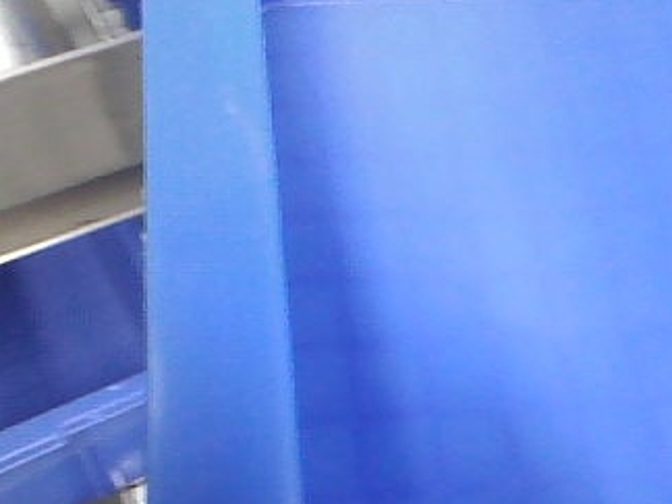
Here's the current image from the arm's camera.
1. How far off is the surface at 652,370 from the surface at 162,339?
20.1 cm or so.
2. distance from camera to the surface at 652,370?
About 28.6 cm from the camera.
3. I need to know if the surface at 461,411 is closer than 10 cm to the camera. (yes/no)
No.
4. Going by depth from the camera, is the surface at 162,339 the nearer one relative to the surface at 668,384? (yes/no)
Yes.
